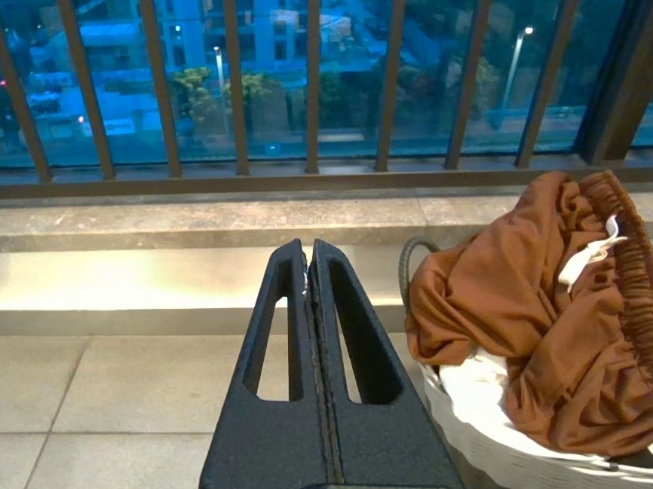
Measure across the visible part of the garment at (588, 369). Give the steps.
Real span ≈ 26.5 cm
Endpoints: (486, 227), (645, 448)
Apparent span = √((645 - 486)² + (448 - 227)²) = 272 px
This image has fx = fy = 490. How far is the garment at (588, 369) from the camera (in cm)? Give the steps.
Depth = focal length · real span / apparent span = 490 · 26.5 / 272 = 47.7 cm
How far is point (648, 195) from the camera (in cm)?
87.5
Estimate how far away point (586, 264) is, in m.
0.504
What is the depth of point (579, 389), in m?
0.443
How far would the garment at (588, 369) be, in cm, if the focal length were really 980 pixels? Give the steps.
Depth = focal length · real span / apparent span = 980 · 26.5 / 272 = 95.5 cm
